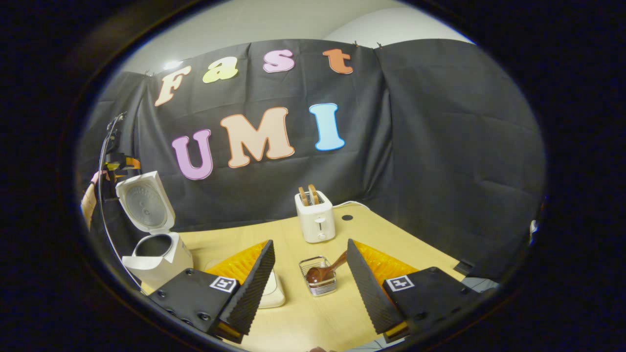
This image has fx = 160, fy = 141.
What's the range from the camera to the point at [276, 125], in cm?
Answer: That's 78.5cm.
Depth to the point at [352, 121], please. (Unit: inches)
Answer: Around 35.1in.
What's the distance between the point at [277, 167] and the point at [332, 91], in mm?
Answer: They're about 637mm apart.
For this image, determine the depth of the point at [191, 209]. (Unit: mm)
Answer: Close to 711mm.
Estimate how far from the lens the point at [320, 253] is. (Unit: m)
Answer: The camera is 0.501m from the point at [320, 253].
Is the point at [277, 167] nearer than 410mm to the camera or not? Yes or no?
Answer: no
